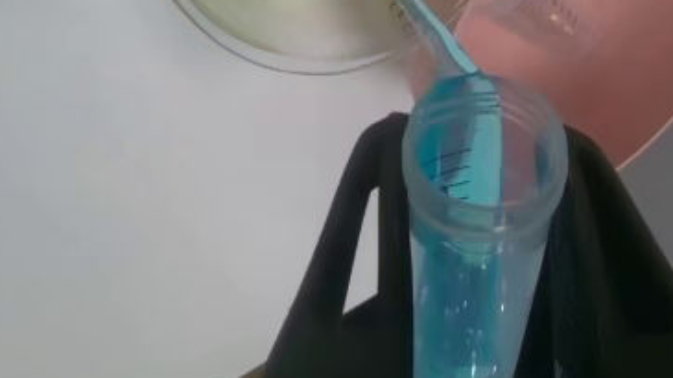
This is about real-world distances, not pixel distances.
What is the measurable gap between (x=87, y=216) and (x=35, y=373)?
0.102 meters

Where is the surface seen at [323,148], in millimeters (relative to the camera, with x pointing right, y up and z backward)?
(-5, 20, -295)

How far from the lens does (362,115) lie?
29.0cm

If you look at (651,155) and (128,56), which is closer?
(128,56)

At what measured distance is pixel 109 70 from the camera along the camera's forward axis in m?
0.231

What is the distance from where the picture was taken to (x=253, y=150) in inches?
11.03

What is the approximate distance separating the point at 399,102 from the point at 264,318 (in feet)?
0.506

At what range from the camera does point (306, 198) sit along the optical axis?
0.313 m

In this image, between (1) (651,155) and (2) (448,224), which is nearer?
(2) (448,224)

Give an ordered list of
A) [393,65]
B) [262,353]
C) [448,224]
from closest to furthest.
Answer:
1. [448,224]
2. [393,65]
3. [262,353]

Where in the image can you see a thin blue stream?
[413, 10]

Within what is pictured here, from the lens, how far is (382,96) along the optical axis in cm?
28.8

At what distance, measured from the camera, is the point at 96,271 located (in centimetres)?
29.2

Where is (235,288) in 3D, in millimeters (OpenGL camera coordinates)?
(-53, -53, -336)

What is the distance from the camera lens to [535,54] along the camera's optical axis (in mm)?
286

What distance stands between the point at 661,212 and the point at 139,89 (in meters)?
0.424

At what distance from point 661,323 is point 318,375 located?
45 mm

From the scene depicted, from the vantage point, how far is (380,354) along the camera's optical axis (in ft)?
0.250
